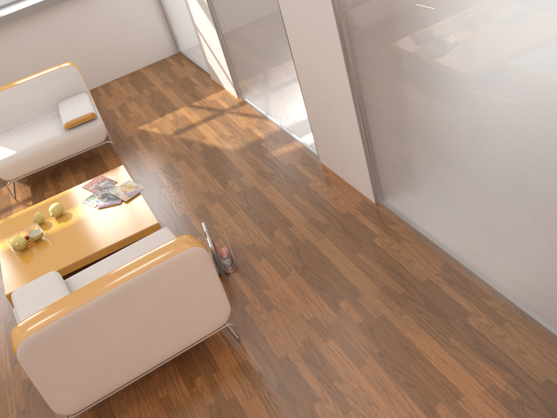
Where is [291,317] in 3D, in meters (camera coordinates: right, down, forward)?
(0.07, 0.54, 3.33)

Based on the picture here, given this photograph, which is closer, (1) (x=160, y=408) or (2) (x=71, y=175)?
(1) (x=160, y=408)

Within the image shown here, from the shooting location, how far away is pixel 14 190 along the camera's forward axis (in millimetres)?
5435

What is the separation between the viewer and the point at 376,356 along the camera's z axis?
2972 millimetres

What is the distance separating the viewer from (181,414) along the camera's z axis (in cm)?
299

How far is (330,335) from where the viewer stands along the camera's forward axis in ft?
10.3

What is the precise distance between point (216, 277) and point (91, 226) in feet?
5.27

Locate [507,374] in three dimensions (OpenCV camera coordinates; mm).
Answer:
(933, 674, 2720)

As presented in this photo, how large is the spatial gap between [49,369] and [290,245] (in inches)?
61.0

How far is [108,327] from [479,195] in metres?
1.69

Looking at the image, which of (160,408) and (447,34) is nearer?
(447,34)

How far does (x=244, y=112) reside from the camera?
551 centimetres

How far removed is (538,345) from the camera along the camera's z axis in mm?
2796

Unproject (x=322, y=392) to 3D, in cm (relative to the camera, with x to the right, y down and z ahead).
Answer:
(19, 80, 289)

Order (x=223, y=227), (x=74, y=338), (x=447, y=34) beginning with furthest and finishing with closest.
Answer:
(x=223, y=227)
(x=74, y=338)
(x=447, y=34)

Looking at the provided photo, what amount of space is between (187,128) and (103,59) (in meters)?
1.98

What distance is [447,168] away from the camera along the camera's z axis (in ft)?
9.90

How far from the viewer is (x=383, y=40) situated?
3031 mm

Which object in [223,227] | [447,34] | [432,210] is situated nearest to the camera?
[447,34]

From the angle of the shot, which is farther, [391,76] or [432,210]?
[432,210]

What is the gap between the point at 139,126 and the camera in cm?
585

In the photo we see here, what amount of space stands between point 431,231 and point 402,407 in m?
1.06

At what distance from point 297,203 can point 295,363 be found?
133cm
